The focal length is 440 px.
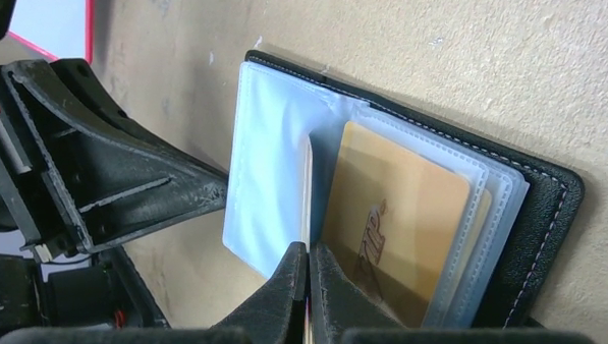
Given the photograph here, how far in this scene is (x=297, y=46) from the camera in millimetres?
197

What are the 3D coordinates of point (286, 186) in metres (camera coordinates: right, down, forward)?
(-0.007, 0.007, 0.189)

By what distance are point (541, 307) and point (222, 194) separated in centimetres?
15.9

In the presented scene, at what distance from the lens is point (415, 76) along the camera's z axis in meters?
0.146

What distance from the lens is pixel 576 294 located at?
10.7cm

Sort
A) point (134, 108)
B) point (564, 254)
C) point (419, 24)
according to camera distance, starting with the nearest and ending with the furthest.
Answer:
point (564, 254), point (419, 24), point (134, 108)

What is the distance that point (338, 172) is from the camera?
16.3 cm

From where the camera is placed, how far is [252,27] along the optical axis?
0.746ft

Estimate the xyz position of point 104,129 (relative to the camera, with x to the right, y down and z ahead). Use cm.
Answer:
(-10.0, -2.1, 22.6)

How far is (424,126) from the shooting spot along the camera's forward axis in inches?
5.46

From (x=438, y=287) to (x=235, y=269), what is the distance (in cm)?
15.4

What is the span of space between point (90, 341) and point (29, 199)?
0.736ft

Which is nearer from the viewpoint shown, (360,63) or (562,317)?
(562,317)

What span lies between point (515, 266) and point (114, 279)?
418mm

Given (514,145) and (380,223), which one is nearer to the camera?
(514,145)

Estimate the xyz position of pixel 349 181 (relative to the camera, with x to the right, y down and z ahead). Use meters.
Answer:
(0.016, 0.004, 0.159)

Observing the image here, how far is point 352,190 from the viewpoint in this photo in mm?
158

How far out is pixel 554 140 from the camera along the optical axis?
0.363 ft

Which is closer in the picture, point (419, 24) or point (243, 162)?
point (419, 24)

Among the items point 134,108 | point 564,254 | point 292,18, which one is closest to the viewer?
point 564,254

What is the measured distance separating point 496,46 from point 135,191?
18.2 cm

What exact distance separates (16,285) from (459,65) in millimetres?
417

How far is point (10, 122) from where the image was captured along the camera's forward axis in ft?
0.697
